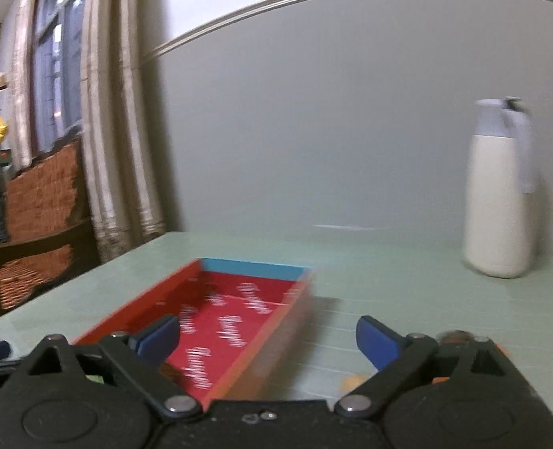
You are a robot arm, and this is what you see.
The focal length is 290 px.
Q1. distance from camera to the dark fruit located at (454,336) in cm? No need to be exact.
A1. The distance between the camera and the dark fruit located at (454,336) comes out to 24 centimeters.

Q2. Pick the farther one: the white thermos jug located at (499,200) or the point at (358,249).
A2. Of the white thermos jug located at (499,200) and the point at (358,249), the one sitting further away is the point at (358,249).

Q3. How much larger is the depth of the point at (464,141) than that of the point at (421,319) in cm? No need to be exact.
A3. The distance from the camera to the point at (464,141) exceeds that to the point at (421,319) by 14 centimeters.

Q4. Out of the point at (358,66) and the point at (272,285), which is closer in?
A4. Depth-wise, of the point at (358,66) and the point at (272,285), the nearer is the point at (272,285).

